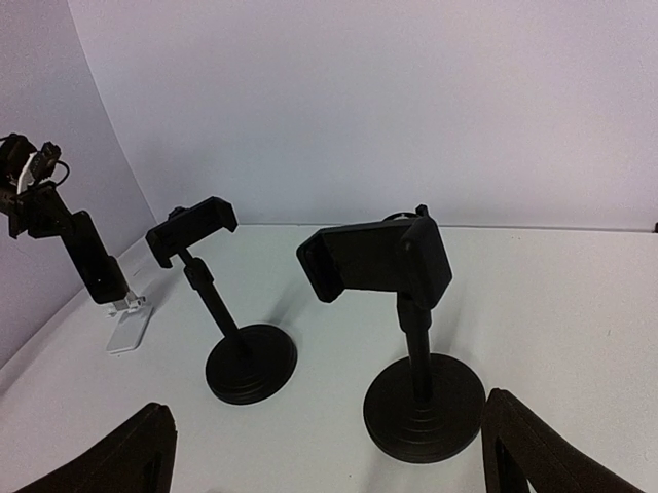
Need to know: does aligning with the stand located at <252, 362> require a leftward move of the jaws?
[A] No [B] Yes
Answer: B
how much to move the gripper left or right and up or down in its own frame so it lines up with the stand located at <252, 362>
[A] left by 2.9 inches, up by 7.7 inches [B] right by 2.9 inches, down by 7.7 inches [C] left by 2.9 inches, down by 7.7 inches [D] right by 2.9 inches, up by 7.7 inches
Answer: C
